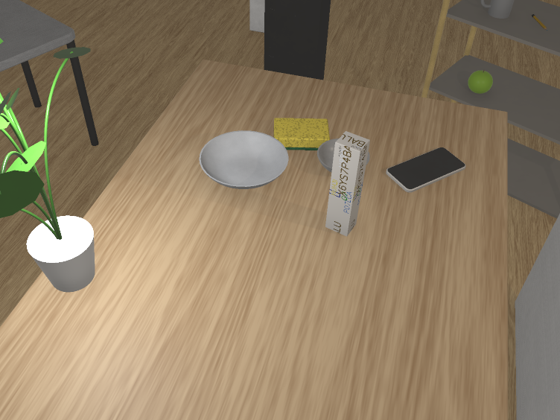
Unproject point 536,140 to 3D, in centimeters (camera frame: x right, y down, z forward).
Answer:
(102.2, -27.7, 230.7)

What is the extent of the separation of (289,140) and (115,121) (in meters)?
1.352

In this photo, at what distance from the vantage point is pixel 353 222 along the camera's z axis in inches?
40.01

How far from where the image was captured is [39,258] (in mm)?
847

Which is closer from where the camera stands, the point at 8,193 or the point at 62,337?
the point at 8,193

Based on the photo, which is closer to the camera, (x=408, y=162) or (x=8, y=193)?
(x=8, y=193)

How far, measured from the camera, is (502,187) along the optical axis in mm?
1123

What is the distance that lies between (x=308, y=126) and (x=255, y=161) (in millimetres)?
140

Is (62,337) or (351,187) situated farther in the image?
(351,187)

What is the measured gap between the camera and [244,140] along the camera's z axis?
3.851ft

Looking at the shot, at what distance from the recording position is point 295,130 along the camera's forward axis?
1188 mm

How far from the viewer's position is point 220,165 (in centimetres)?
113.9

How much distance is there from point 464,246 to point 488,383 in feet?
0.868

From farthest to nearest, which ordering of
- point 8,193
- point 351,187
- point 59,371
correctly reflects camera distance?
point 351,187 → point 59,371 → point 8,193

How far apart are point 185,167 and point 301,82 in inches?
15.87

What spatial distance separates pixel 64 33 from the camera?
1889mm

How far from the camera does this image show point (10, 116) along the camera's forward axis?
2.555 feet

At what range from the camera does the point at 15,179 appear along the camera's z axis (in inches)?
22.01

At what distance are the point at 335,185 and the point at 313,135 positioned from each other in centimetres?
25.0

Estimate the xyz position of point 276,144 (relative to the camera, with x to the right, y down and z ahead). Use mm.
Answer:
(-7, -131, 1152)

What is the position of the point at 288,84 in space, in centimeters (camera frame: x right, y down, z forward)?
(2.0, -29.7, 136.8)

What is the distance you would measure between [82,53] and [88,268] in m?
0.324

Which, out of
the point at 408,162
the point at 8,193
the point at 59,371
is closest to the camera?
the point at 8,193
